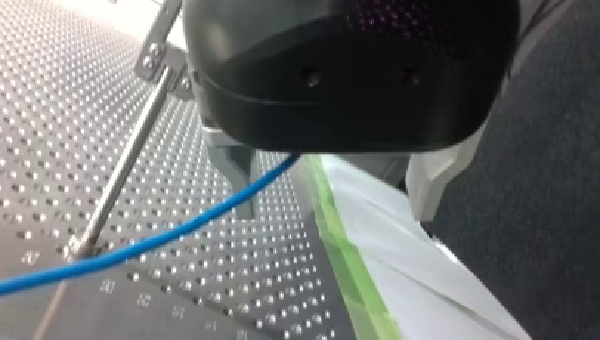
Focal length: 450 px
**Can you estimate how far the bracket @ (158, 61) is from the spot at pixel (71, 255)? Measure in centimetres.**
11.5

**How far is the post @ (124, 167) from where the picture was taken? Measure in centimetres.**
23.9

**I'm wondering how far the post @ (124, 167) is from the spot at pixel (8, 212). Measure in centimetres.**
7.1

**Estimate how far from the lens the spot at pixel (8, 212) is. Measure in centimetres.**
24.6

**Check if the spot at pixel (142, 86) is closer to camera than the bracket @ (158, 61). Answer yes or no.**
No.

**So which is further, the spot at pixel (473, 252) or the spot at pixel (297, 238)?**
spot at pixel (473, 252)

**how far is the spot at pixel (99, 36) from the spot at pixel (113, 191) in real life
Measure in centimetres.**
54.0

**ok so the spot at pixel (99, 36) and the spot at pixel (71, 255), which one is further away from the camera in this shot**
spot at pixel (99, 36)

